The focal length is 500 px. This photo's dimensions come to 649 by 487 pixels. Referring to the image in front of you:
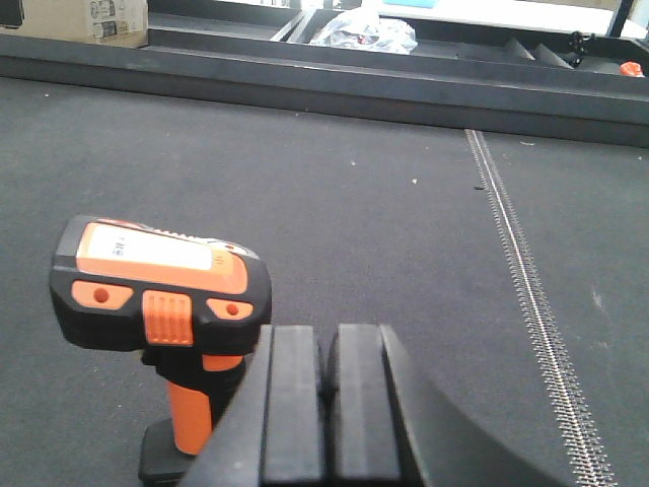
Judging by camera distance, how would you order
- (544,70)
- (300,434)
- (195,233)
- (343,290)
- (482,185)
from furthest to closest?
(544,70) → (482,185) → (195,233) → (343,290) → (300,434)

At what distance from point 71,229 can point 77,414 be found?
0.649ft

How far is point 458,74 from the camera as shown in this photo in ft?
3.550

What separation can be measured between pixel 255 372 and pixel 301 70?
802 millimetres

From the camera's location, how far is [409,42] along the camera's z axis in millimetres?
1560

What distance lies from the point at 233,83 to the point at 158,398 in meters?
0.620

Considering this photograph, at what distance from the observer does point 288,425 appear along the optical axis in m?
0.084

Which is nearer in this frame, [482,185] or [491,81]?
[482,185]

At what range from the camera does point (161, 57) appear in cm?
86.6

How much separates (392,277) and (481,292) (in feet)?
0.294

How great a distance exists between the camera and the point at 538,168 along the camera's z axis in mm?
757

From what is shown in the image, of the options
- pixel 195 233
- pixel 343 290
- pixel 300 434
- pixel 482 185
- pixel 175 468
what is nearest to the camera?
pixel 300 434

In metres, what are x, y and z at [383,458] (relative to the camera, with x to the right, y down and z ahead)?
(0.009, 0.036, 0.080)

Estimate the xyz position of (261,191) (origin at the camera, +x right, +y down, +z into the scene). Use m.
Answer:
(-0.082, -0.047, 0.655)

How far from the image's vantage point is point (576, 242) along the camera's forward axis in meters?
0.600

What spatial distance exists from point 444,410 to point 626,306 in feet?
1.677

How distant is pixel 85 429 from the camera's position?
1.182ft

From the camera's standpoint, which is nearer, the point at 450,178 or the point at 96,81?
the point at 450,178

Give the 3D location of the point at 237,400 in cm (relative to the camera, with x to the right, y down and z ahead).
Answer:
(-1.6, 3.1, 9.2)

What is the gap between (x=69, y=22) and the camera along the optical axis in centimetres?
88.1

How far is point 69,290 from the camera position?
0.719 ft

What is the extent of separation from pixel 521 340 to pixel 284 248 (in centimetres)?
25.5

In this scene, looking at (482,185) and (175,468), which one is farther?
(482,185)
